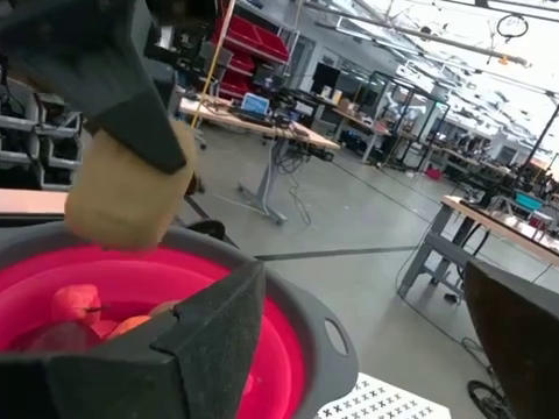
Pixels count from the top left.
Is the fruit at pixel (75, 303) beyond where the jaws end up after a 300 millimeters advance along their pointing direction? Reply YES or NO.
Answer:
NO.
Which way should you move, and how far in each direction, so you point directly at the fruit at pixel (75, 303)? A rough figure will do.
Answer:
Left: 170 millimeters, down: 82 millimeters.
